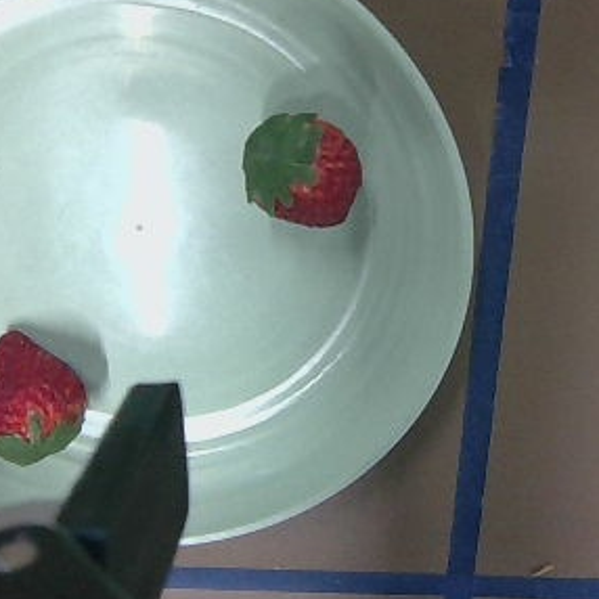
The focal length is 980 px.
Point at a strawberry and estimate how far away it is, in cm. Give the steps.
Pixel: (302, 168)
Opposite edges: (243, 170), (361, 170)
Apparent span = 361 - 243 = 118 px
Actual span ≈ 3.2 cm
Depth = focal length × actual span / apparent span = 980 × 3.2 / 118 = 26.6 cm
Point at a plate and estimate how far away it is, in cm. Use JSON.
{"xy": [15, 116], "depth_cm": 28.1}
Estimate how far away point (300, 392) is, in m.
0.31
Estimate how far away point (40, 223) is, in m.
0.29
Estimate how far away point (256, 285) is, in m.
0.30
